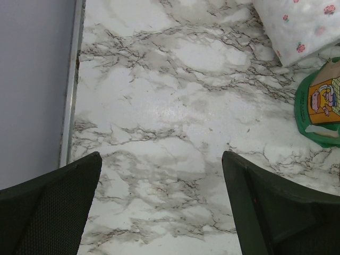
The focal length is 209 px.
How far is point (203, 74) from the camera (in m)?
0.316
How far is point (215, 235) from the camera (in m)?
0.311
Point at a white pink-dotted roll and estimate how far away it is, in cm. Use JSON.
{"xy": [297, 27], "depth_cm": 22.9}
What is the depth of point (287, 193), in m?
0.074
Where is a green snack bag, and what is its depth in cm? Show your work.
Pixel: (305, 113)
Endpoints: (316, 70), (316, 143)
Span in the image = 143 - 70 = 73 px
Actual span ~ 10.0 cm
Distance from the camera = focal length * actual span / span in the image = 209 * 10.0 / 73 = 28.6 cm
